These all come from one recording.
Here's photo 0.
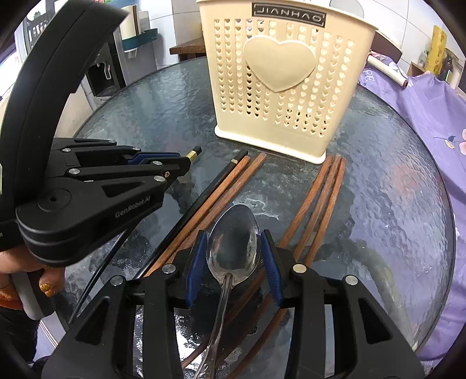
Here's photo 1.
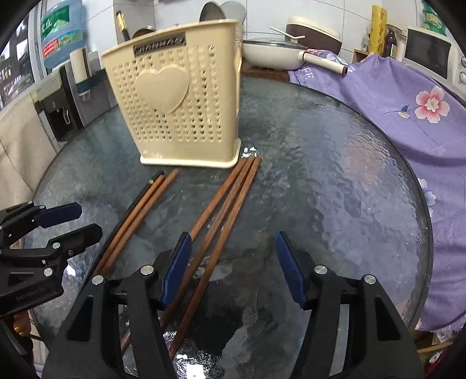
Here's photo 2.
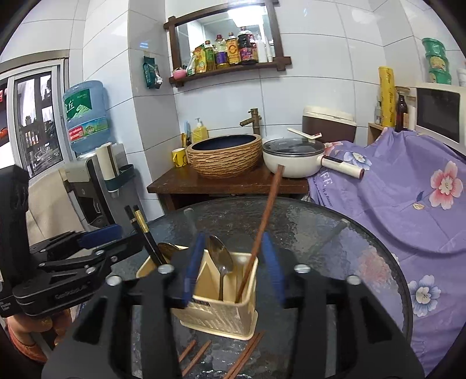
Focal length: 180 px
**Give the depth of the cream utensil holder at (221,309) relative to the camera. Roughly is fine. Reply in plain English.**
Maybe 6 inches.

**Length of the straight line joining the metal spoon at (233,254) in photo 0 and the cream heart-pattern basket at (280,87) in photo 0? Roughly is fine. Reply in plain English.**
Around 5 inches, point to point.

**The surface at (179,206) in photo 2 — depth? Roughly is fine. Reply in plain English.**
Around 38 inches.

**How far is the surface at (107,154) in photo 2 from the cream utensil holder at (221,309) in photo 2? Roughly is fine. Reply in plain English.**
Looks like 33 inches.

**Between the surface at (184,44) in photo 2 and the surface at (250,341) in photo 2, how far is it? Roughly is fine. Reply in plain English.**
Close to 57 inches.

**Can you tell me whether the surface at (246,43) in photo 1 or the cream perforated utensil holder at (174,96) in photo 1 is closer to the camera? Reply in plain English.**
The cream perforated utensil holder at (174,96) in photo 1 is nearer.

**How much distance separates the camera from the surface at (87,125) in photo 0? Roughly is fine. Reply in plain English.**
The surface at (87,125) in photo 0 sits about 10 inches away.

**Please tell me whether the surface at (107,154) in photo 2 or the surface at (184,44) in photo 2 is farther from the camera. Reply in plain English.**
Farther: the surface at (184,44) in photo 2

